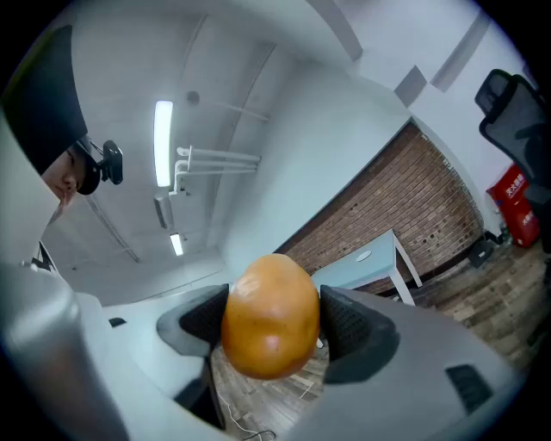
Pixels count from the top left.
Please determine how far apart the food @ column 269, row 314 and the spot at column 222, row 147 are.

about 245.2 centimetres

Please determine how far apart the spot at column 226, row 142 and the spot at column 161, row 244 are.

about 326.3 centimetres

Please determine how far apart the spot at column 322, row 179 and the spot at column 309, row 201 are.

about 31.6 centimetres

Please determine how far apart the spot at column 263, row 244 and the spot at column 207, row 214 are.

about 176.4 centimetres

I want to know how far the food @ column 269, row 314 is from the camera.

about 7.6 centimetres

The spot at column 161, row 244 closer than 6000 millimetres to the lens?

yes

